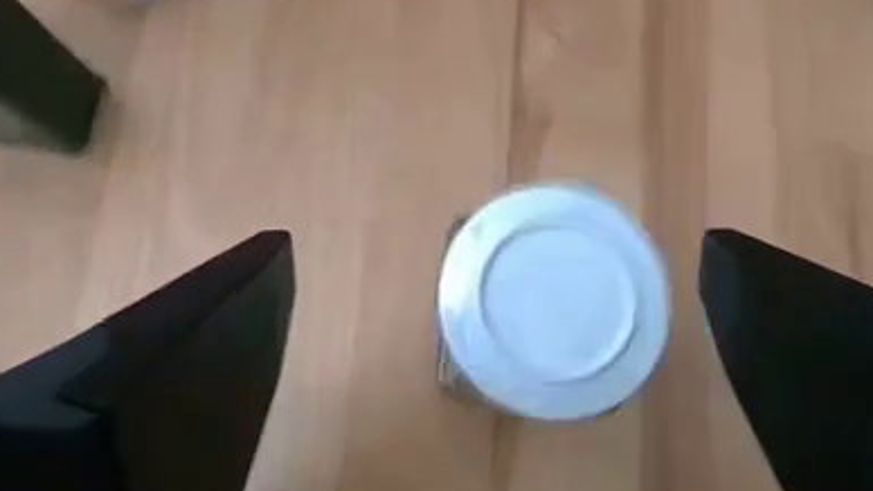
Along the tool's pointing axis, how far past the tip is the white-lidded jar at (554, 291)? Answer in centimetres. 2.5 cm.
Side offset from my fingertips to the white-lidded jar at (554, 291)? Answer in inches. Right: 0.6 in.
